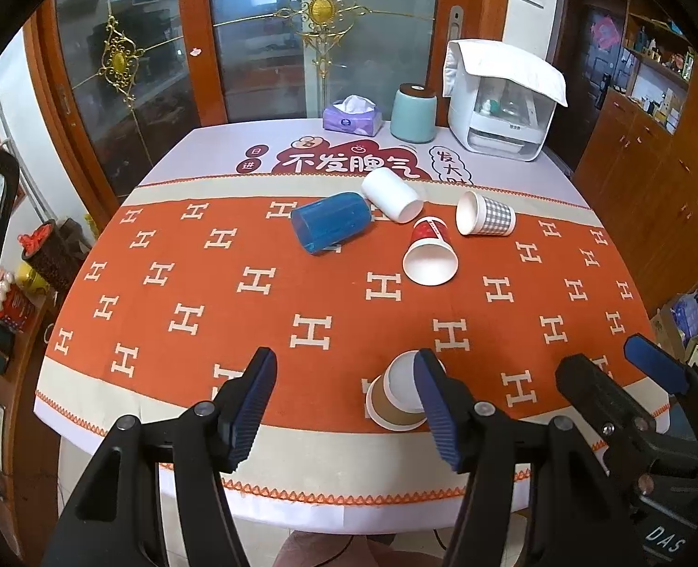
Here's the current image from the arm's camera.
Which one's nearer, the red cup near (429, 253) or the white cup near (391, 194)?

The red cup, it seems.

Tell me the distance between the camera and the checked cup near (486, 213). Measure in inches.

Roughly 15.8 inches.

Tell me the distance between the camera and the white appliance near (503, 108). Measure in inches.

Roughly 21.2 inches.

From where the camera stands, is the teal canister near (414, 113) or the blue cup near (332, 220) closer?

Closer: the blue cup

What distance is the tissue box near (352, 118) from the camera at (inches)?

Roughly 24.7 inches from the viewpoint.

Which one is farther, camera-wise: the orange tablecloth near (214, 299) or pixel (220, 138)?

Pixel (220, 138) is the more distant one.

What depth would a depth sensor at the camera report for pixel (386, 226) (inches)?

18.0 inches from the camera.

